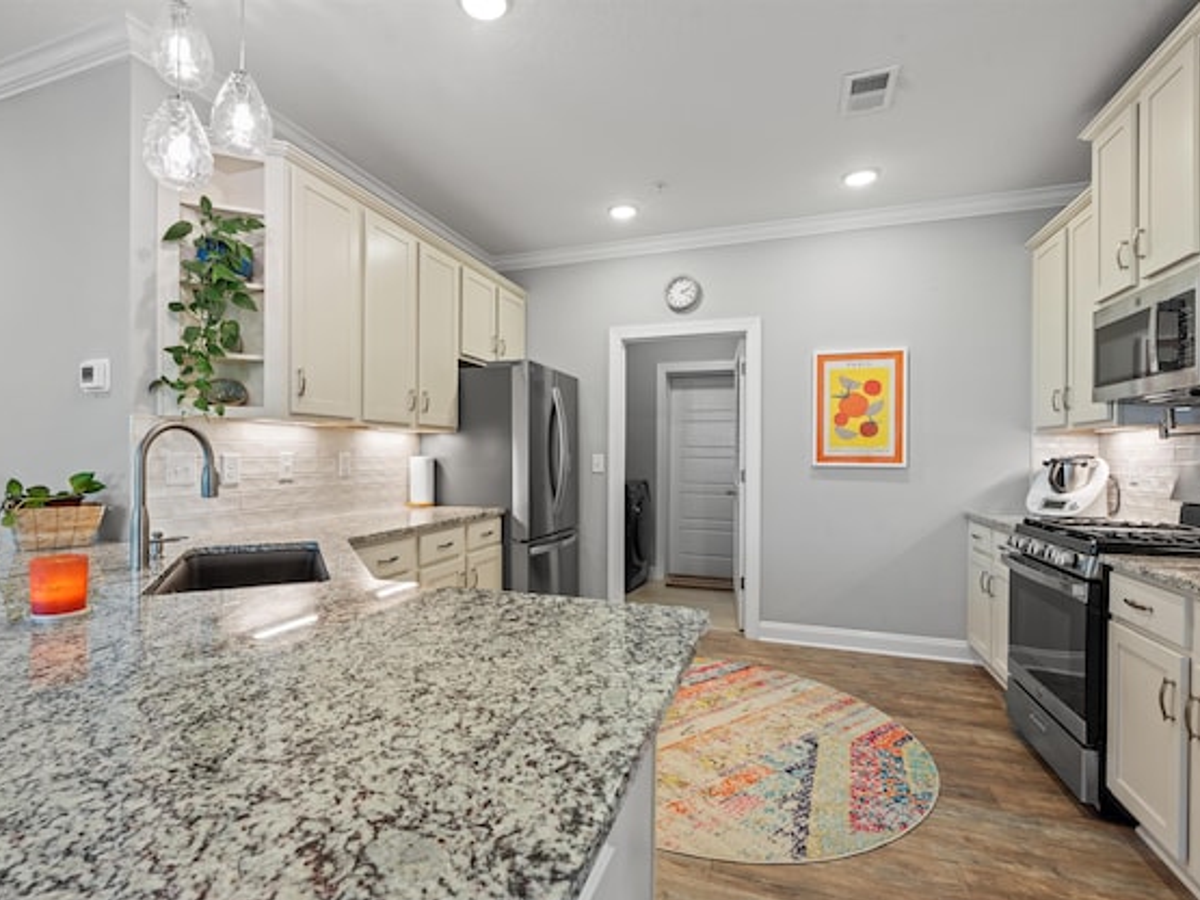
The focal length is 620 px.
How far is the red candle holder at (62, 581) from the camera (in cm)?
102.4
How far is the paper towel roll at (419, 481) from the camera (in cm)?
350.6
